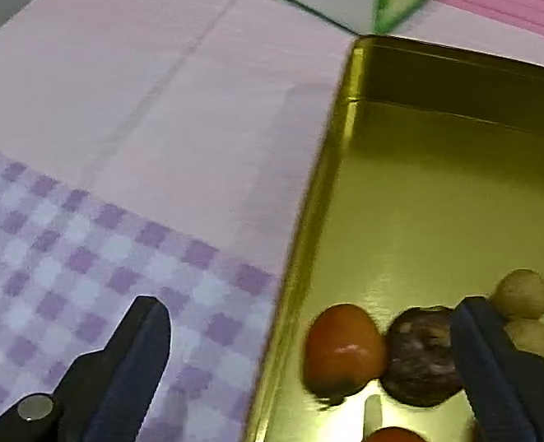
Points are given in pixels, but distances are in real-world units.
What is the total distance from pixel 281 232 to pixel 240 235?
19 millimetres

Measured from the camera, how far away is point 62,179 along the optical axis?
0.833 ft

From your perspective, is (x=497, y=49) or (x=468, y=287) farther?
(x=497, y=49)

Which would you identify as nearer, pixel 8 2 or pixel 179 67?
pixel 179 67

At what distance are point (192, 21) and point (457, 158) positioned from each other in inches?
7.72

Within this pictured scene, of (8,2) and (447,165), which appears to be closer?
(447,165)

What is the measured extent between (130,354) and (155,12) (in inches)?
11.71

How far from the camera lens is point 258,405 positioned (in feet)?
0.488

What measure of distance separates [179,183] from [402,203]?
0.360 ft

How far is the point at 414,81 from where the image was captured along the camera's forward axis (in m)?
0.252

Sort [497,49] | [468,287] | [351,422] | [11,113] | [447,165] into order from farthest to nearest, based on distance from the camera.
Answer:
[497,49], [11,113], [447,165], [468,287], [351,422]

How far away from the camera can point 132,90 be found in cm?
28.8

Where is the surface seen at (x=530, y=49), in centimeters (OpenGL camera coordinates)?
(17.8, 11.6, -30.4)

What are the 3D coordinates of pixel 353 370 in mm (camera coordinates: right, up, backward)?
(28, -54, -175)

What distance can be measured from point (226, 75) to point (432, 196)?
139 mm

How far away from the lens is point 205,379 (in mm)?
198

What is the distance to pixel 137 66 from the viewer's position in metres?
0.300

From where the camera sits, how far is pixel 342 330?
0.588 ft

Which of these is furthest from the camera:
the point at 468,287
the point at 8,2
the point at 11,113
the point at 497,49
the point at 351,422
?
the point at 8,2

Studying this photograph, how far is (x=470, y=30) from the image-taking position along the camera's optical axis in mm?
315

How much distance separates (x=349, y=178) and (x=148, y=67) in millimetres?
146

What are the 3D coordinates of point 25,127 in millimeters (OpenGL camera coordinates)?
(-150, 53, -277)

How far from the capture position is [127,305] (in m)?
0.215
